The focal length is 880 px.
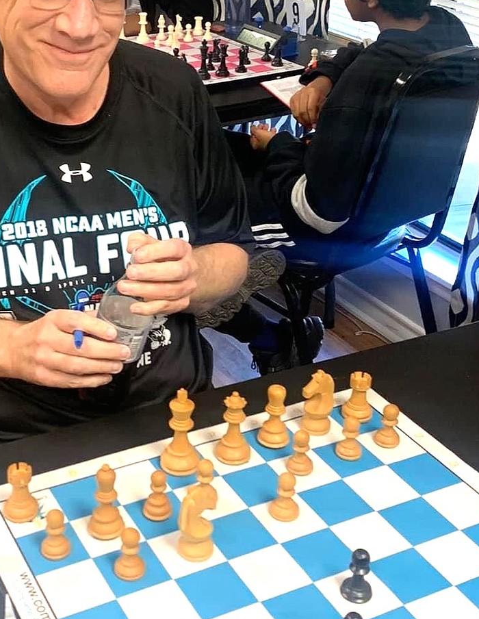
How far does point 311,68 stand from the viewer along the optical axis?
2.90 metres

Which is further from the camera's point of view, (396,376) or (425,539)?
(396,376)

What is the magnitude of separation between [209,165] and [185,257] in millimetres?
350

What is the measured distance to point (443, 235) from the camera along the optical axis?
3.18 m

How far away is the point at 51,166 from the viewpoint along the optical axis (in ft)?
4.24

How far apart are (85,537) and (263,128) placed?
2224 millimetres

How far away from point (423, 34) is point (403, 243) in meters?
0.59

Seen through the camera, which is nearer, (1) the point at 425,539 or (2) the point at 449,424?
(1) the point at 425,539

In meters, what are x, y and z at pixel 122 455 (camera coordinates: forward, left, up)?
(1.08, 0.14, -0.18)

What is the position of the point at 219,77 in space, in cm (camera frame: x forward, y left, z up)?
(293, 7, 76)

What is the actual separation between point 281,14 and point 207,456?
298 centimetres

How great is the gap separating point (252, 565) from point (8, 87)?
0.78 m

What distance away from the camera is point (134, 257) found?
43.2 inches

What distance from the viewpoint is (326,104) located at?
226 cm

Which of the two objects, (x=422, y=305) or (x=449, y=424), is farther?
(x=422, y=305)

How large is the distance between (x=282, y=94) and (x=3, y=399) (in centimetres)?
175

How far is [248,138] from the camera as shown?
9.79 feet

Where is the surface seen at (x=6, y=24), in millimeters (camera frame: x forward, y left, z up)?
(1219, 320, 390)

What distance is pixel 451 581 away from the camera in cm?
92

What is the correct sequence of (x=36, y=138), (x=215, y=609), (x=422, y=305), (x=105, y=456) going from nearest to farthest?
1. (x=215, y=609)
2. (x=105, y=456)
3. (x=36, y=138)
4. (x=422, y=305)

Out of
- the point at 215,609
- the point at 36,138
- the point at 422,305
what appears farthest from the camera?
the point at 422,305

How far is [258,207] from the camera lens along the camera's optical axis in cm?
263

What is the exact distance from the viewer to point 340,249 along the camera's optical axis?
96.0 inches
